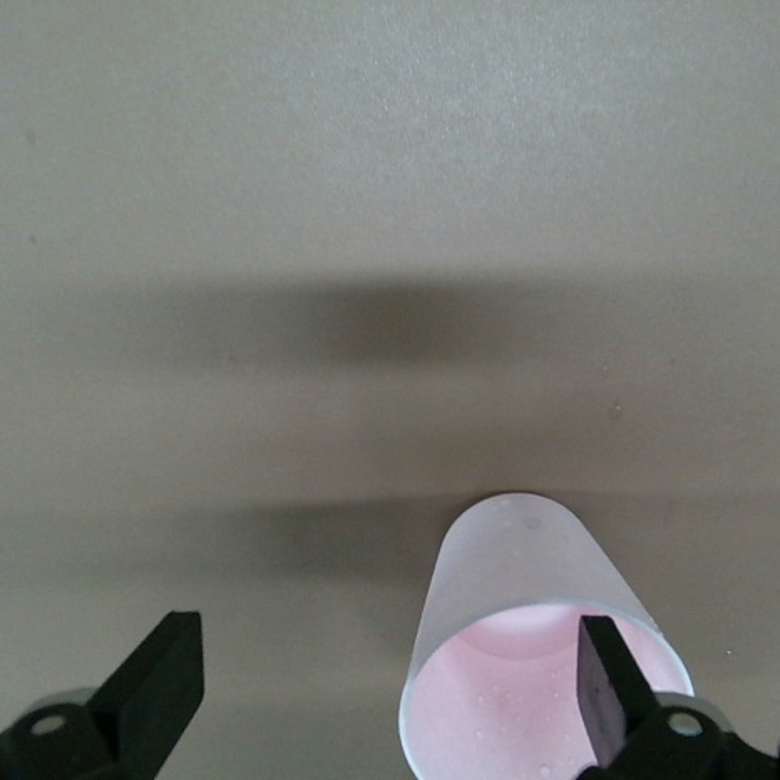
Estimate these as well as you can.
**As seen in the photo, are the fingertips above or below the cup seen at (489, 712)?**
Above.

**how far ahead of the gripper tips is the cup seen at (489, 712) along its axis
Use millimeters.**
About 46 millimeters.

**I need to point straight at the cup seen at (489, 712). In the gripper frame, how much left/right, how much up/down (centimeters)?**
2.9 centimeters to the right, 5.1 centimeters down.

